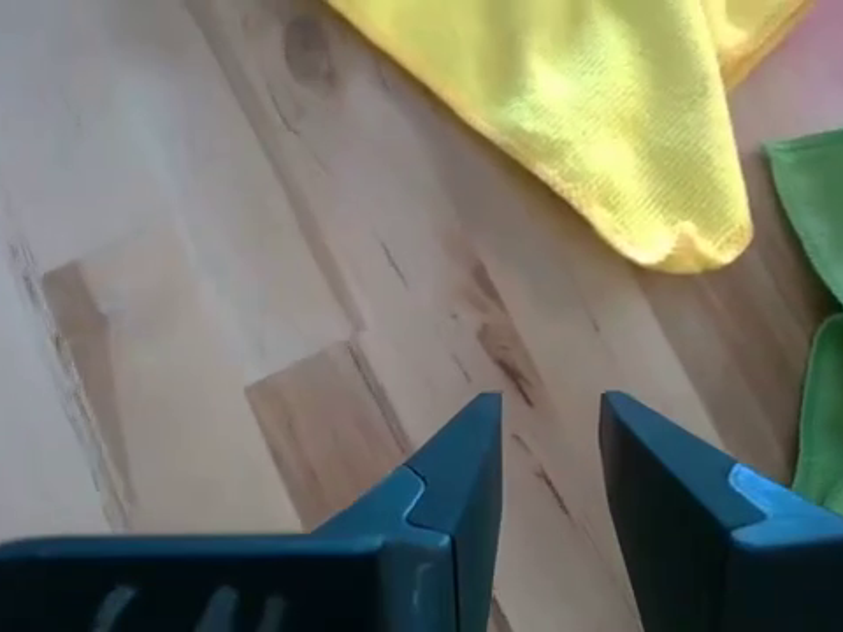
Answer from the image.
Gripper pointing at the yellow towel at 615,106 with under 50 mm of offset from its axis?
nope
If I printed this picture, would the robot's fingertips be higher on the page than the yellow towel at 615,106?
Nope.
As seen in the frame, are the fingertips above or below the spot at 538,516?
In the frame, the fingertips are above the spot at 538,516.
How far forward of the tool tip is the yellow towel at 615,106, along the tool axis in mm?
Only counting the approach direction, the yellow towel at 615,106 is forward of the fingertip plane by 104 mm.
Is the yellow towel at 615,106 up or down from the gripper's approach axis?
In the end effector's frame, the vertical direction toward the yellow towel at 615,106 is up.
